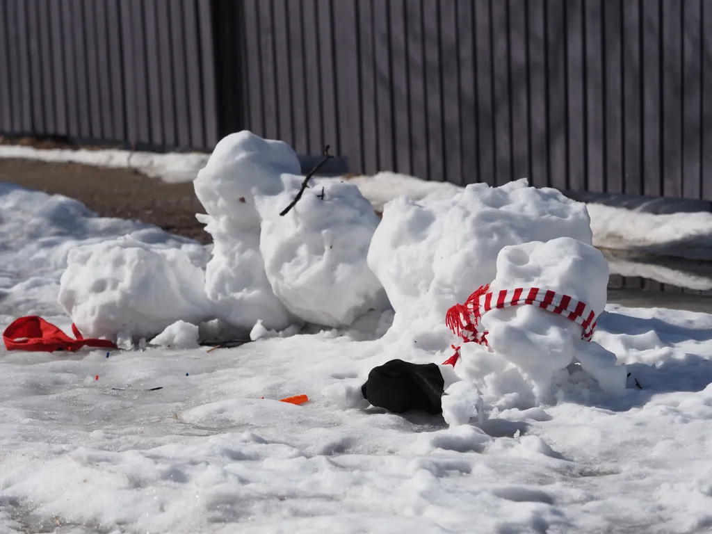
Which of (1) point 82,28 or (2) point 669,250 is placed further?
(1) point 82,28

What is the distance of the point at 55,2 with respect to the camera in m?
23.5

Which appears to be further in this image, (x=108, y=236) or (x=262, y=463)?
(x=108, y=236)

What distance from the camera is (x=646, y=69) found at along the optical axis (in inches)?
555

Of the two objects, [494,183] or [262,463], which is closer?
[262,463]

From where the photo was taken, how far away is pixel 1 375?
9430 mm

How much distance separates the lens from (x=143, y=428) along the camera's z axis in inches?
306

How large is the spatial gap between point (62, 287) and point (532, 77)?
18.1ft

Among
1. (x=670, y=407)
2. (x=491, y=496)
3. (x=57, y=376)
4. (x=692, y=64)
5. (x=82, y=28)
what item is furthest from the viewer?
(x=82, y=28)

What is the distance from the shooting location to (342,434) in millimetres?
7301

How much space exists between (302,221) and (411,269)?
1.19 meters

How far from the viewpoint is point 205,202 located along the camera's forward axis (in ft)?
35.5

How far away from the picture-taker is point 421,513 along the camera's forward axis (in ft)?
19.2

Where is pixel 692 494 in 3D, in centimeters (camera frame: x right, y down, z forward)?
(93, 62, 596)

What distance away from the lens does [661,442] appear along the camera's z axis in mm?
6867

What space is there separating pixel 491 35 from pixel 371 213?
5451 millimetres

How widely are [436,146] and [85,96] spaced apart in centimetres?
722

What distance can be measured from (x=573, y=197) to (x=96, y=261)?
671 cm

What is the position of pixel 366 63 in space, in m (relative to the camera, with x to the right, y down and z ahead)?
(0.08, -1.67, 17.77)

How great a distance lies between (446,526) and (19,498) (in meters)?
1.45

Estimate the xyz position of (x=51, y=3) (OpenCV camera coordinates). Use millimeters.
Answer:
(-3304, -2866, 23547)

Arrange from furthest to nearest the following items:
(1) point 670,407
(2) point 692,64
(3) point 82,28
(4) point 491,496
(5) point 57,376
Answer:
1. (3) point 82,28
2. (2) point 692,64
3. (5) point 57,376
4. (1) point 670,407
5. (4) point 491,496

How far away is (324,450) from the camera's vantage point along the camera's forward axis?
7.04m
